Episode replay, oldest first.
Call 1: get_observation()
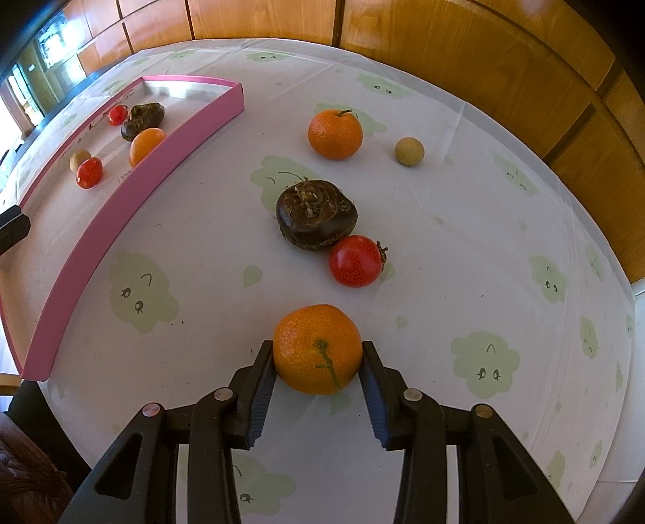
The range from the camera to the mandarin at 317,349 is 0.095 meters.
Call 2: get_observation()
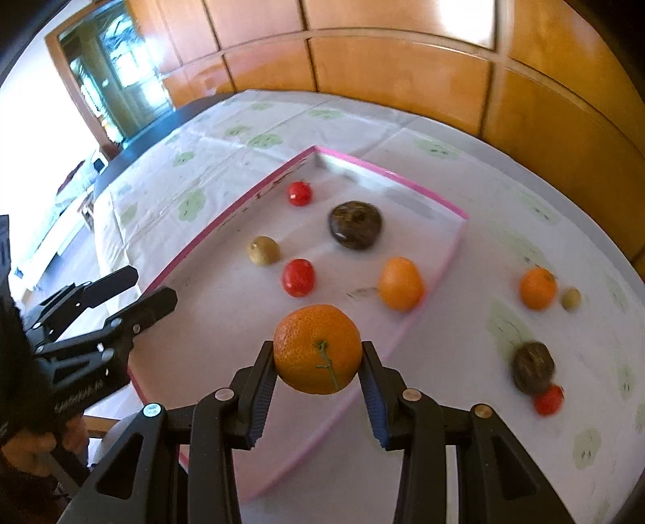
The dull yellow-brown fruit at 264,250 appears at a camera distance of 0.199 meters.
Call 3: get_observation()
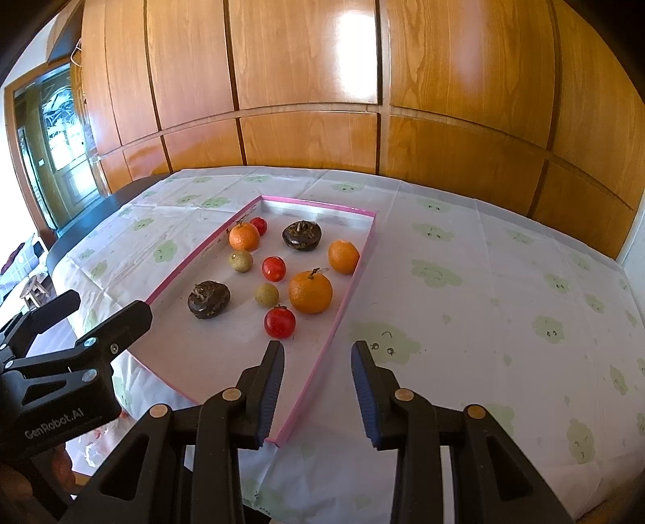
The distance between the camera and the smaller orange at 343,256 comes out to 0.261 meters.
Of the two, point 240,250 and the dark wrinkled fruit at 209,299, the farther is point 240,250.
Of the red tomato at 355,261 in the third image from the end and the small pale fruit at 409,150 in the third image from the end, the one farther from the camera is the small pale fruit.
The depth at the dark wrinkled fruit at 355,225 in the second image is 0.197 meters.
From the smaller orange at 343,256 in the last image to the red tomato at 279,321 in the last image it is 0.100 meters.
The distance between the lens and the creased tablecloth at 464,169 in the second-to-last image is 0.256 meters.
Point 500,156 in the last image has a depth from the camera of 0.366 meters.
